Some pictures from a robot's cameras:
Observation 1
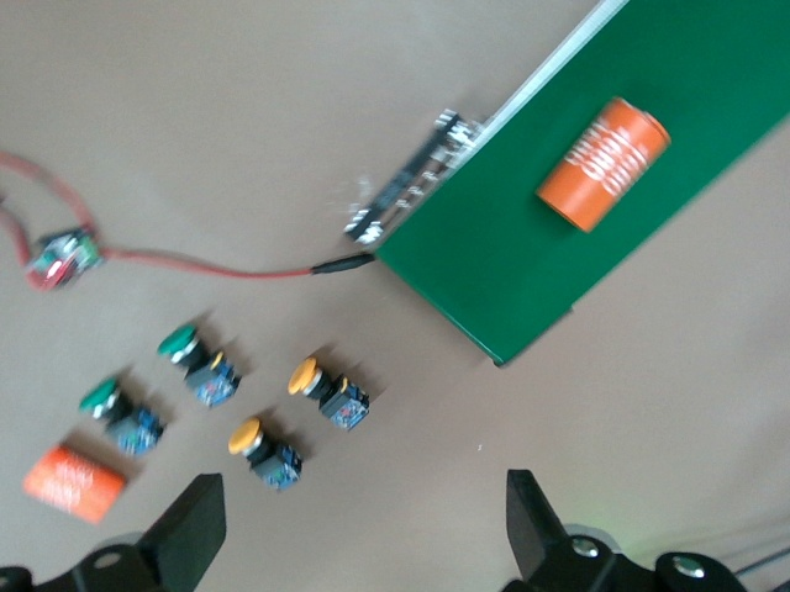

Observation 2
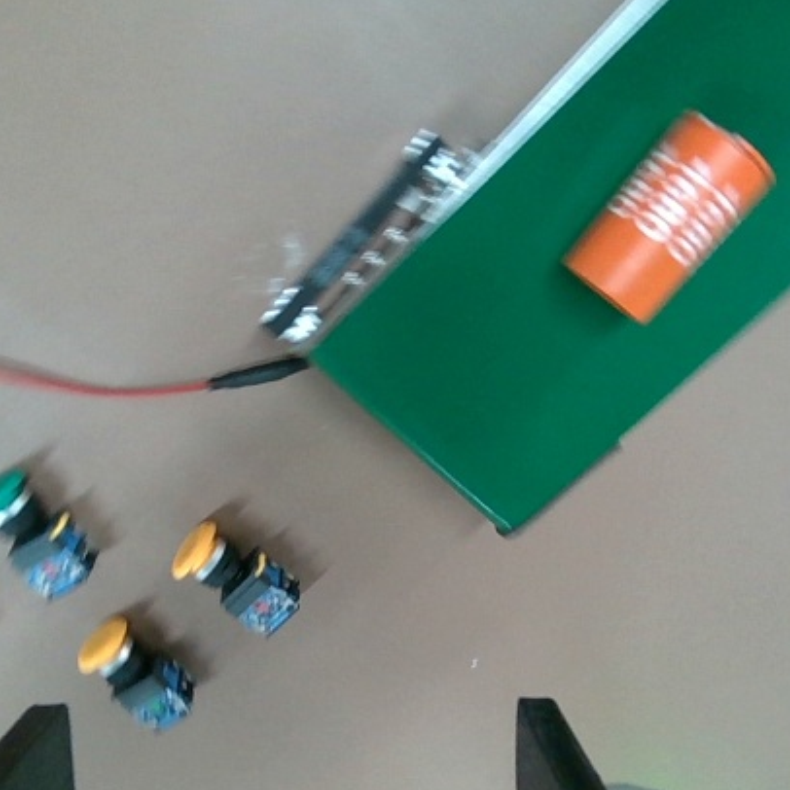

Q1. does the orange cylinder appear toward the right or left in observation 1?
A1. Right.

